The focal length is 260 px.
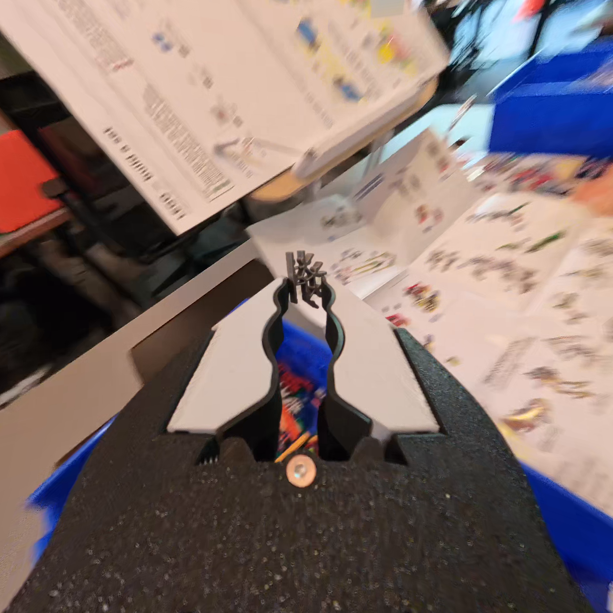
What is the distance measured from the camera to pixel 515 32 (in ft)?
9.836

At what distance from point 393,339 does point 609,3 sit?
2.030 meters

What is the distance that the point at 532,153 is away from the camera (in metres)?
0.455

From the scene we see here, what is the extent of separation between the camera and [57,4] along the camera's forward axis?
0.221 metres

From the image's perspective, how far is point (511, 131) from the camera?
0.454 m

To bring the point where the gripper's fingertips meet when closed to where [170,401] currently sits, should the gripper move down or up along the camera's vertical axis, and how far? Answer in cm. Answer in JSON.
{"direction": "down", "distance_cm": 4.1}

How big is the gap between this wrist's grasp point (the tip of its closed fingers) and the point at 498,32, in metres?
4.887

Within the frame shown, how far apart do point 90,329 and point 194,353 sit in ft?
6.778

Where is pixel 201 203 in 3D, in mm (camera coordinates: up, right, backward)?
(95, -96, -237)

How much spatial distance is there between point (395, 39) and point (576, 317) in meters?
0.398

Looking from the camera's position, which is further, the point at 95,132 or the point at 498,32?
the point at 498,32

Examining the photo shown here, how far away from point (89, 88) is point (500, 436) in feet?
1.174

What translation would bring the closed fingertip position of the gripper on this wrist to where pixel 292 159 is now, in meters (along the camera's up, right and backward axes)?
(0.139, -0.014, -0.119)

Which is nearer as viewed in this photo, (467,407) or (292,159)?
(467,407)

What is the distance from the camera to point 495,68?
2707 mm

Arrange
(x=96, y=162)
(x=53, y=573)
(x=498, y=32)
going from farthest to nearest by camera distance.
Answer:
(x=498, y=32)
(x=96, y=162)
(x=53, y=573)

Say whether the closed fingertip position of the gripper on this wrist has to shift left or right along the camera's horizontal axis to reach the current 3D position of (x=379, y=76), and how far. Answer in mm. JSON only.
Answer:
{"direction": "right", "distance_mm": 90}

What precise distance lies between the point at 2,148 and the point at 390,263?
5.051ft

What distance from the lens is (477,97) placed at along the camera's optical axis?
239.2cm

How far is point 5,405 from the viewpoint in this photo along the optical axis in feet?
4.629

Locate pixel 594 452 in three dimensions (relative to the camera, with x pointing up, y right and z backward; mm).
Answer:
(-115, 226, -202)

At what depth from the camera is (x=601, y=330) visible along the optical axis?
253 millimetres

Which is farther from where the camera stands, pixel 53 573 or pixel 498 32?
pixel 498 32

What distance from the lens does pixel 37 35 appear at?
0.704ft

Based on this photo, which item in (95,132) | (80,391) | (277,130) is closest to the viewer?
(95,132)

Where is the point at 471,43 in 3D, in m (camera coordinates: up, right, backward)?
(2.587, 1.624, -2.527)

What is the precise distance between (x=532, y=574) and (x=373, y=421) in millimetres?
33
